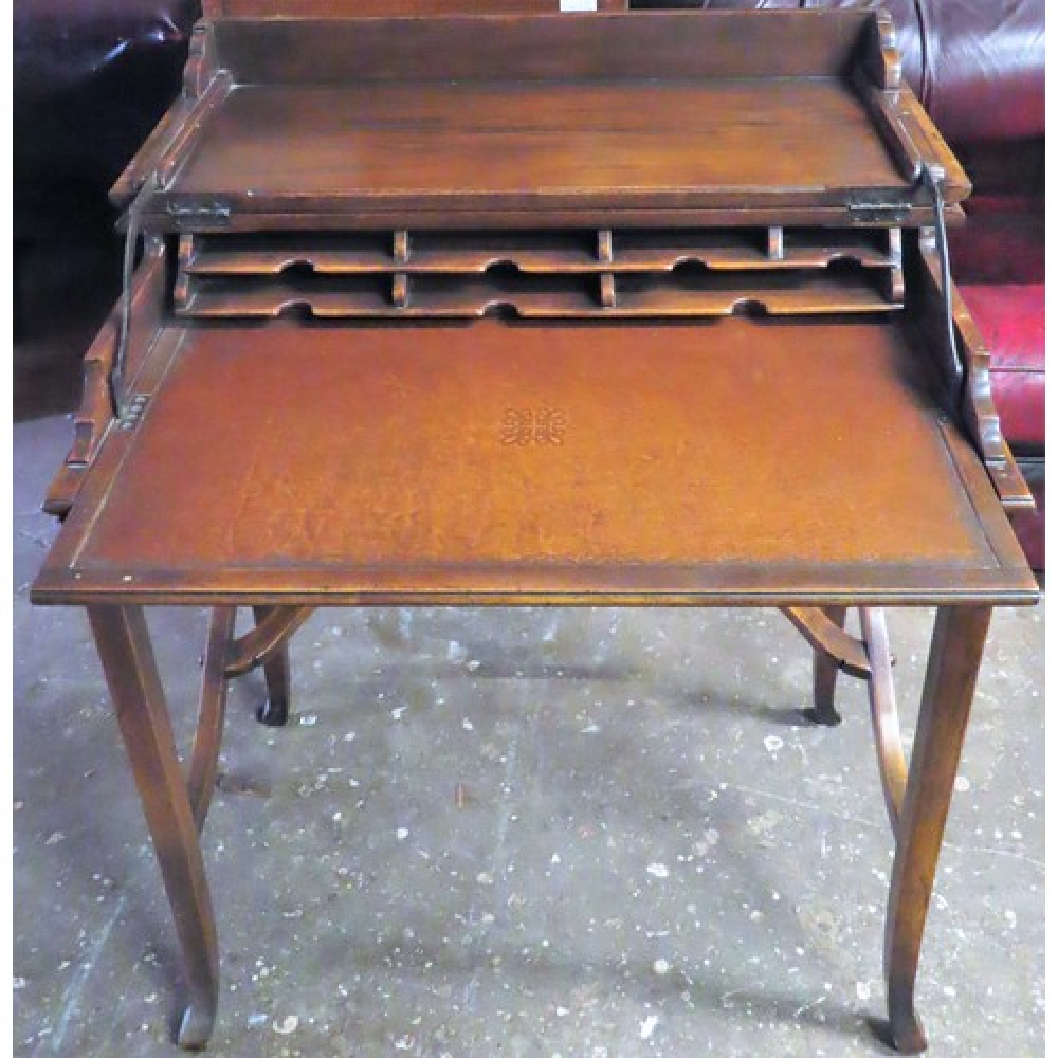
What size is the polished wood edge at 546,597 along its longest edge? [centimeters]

83.9 cm

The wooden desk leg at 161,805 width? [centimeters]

4.3 cm

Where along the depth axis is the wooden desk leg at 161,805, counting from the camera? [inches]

64.6 in

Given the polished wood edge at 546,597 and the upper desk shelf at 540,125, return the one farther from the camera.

the upper desk shelf

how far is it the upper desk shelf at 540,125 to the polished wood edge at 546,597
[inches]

22.8 in

